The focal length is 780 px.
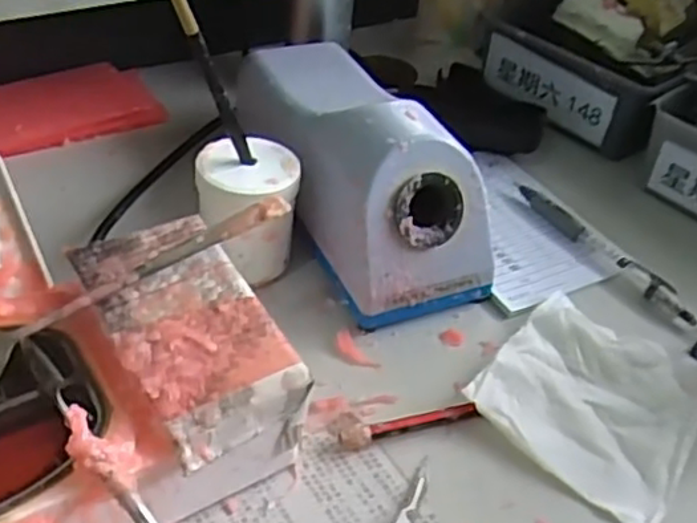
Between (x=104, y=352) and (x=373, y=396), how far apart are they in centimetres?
13.8

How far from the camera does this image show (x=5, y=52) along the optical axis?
590 mm

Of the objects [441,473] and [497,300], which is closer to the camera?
[441,473]

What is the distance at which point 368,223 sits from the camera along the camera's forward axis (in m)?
0.413

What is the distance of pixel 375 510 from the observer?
13.82 inches

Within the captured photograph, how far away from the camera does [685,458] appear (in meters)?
0.387

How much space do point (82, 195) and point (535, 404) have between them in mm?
312

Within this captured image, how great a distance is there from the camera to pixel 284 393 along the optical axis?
0.324m

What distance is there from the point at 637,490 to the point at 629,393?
0.058 m

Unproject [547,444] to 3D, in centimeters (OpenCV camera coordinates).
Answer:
(9.7, 8.9, 38.3)

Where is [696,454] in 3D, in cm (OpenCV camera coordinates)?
(17.1, 9.5, 38.9)

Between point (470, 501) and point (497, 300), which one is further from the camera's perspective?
point (497, 300)

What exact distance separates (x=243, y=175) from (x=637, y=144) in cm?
31.8

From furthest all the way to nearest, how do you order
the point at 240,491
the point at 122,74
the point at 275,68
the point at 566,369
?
the point at 122,74
the point at 275,68
the point at 566,369
the point at 240,491

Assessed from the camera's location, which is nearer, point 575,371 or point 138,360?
point 138,360

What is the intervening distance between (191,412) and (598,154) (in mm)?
426

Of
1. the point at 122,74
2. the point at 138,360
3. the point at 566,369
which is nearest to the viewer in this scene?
the point at 138,360

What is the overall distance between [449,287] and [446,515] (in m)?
0.133

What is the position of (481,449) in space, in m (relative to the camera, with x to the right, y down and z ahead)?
(0.064, 0.091, 0.379)

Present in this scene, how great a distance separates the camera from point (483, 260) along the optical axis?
0.444 metres

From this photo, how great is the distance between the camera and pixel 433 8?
690mm

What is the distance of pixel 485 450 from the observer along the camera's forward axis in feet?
1.243

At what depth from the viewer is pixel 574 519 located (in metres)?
0.358
